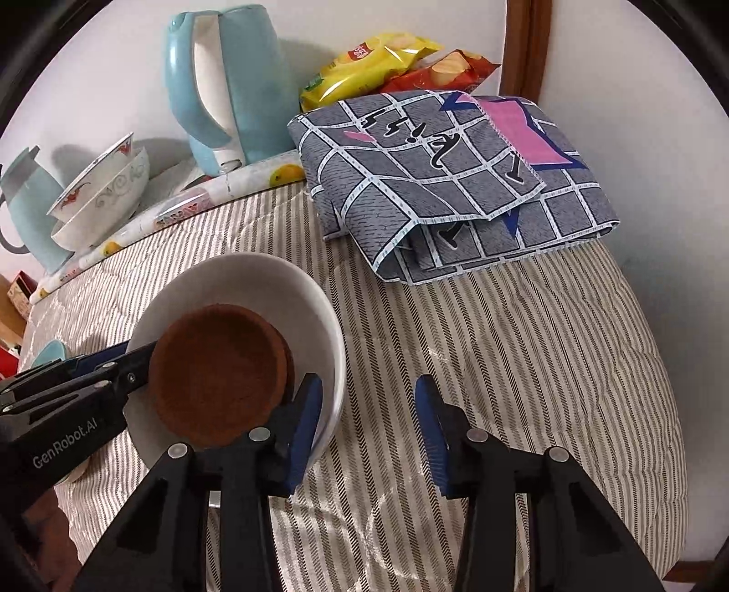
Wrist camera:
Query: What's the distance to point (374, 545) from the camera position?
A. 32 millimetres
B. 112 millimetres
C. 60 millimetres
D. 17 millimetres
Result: B. 112 millimetres
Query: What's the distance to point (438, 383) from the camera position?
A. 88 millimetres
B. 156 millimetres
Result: B. 156 millimetres
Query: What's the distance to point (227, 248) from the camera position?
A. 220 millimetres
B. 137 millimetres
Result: A. 220 millimetres
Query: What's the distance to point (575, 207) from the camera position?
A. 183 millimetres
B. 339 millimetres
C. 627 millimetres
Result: A. 183 millimetres
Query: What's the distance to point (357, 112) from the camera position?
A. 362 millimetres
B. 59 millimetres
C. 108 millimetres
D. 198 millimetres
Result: D. 198 millimetres
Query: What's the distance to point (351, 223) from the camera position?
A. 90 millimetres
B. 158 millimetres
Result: B. 158 millimetres
